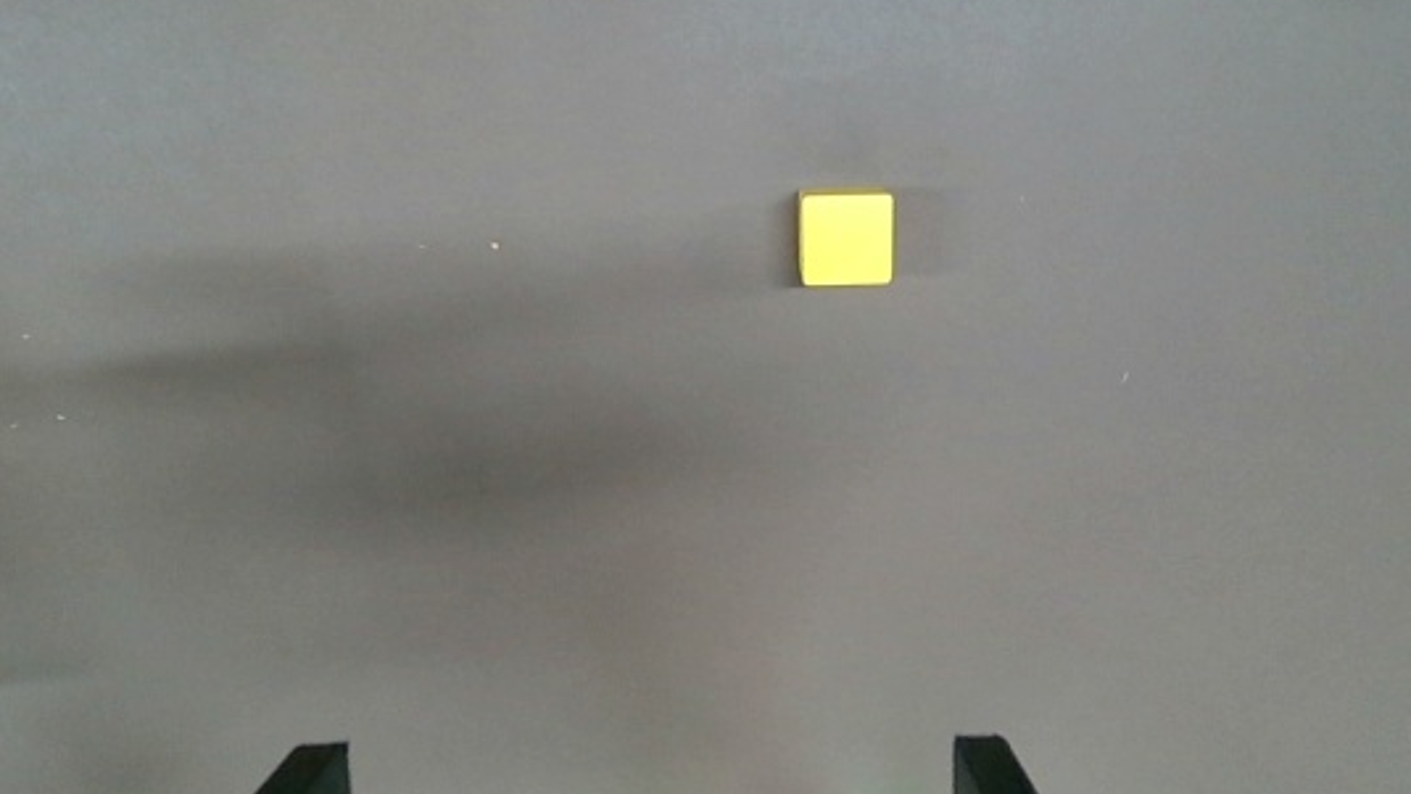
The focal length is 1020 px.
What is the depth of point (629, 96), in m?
0.587
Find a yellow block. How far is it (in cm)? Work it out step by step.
Location: (847, 225)
Edge pixels: (846, 191), (846, 286)
Size in pixels = 286 - 191 = 95 px
Actual size ≈ 5.2 cm
Distance from the camera = focal length * actual size / size in pixels = 1020 * 5.2 / 95 = 55.8 cm
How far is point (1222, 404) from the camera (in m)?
0.622
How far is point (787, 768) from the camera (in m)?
0.710
